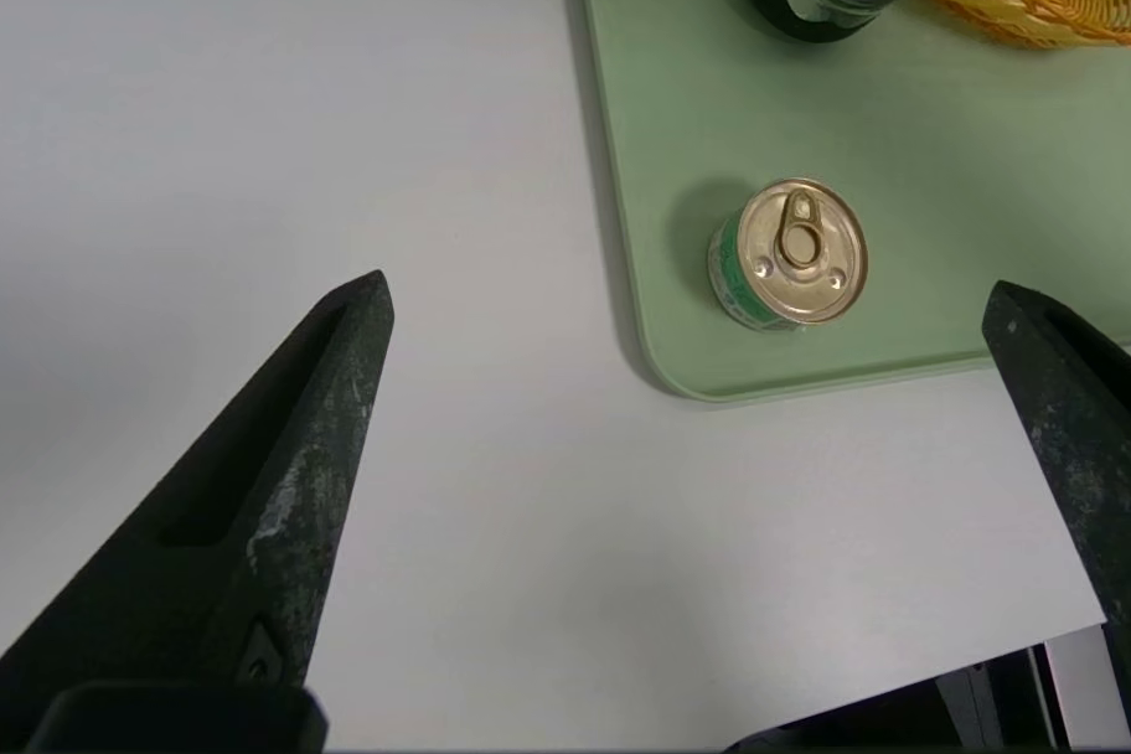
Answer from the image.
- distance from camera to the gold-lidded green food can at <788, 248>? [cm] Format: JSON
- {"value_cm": 35.0}
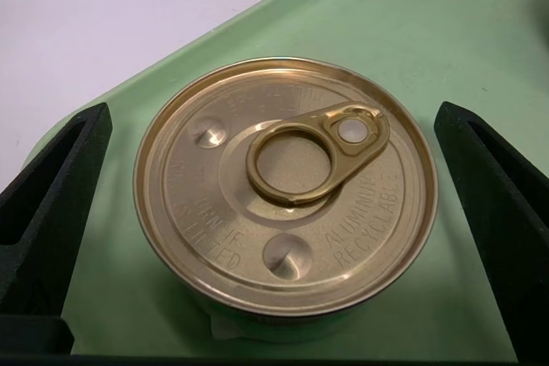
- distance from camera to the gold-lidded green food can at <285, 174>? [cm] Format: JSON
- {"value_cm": 8.6}
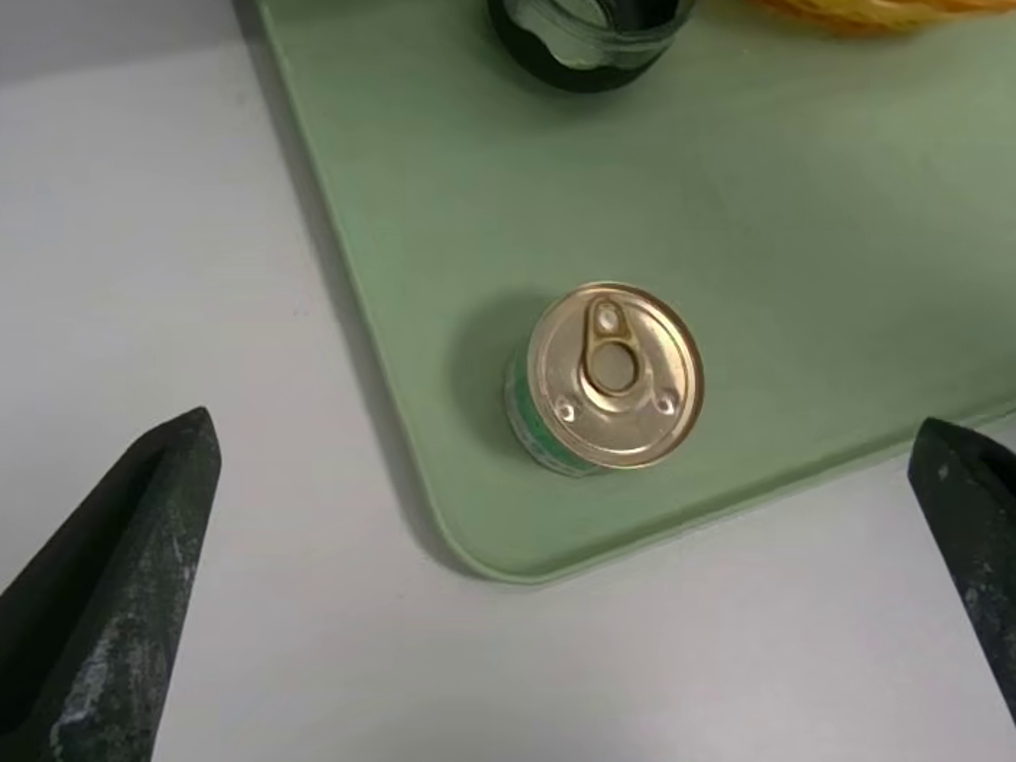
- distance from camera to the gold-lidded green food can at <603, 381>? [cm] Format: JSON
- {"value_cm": 32.1}
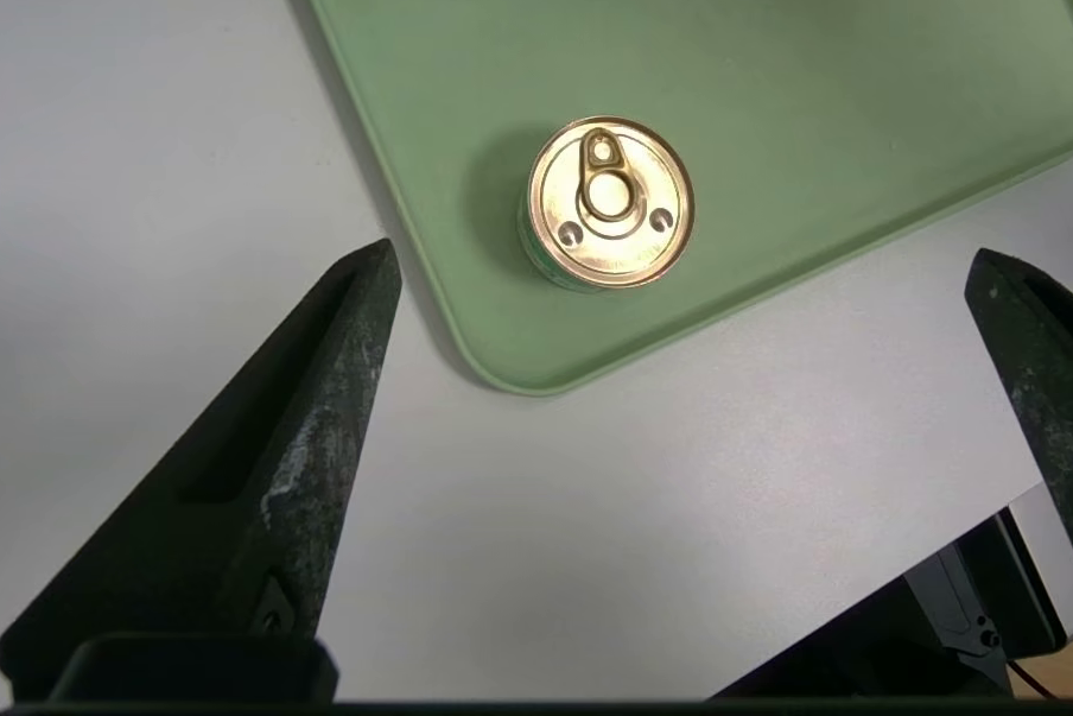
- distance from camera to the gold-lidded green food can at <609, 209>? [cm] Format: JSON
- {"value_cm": 29.0}
